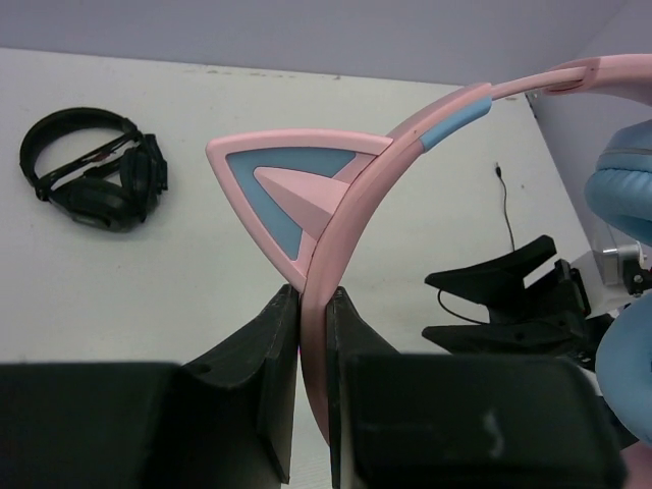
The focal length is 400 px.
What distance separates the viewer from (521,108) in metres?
0.871

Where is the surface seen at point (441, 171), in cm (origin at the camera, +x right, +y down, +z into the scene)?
(20.8, -14.4, 73.3)

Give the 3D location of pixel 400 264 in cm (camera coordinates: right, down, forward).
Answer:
(11.4, 2.3, 63.1)

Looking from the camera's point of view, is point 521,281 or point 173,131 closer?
point 521,281

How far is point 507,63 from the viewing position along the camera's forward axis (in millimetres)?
808

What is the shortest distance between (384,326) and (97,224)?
0.408 m

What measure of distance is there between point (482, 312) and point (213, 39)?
0.624 meters

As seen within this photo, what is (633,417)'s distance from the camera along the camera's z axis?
0.530ft

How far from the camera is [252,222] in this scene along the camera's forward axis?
0.122 meters

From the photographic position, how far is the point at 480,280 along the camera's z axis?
15.44 inches

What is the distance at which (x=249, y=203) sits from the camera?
0.120 metres

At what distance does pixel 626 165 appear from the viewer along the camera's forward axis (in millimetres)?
135

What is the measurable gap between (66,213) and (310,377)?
498mm

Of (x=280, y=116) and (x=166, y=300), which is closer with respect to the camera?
(x=166, y=300)

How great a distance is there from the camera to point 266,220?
4.78 inches

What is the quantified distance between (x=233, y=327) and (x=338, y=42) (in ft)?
1.698

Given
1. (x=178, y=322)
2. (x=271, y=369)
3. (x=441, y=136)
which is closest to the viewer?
(x=271, y=369)
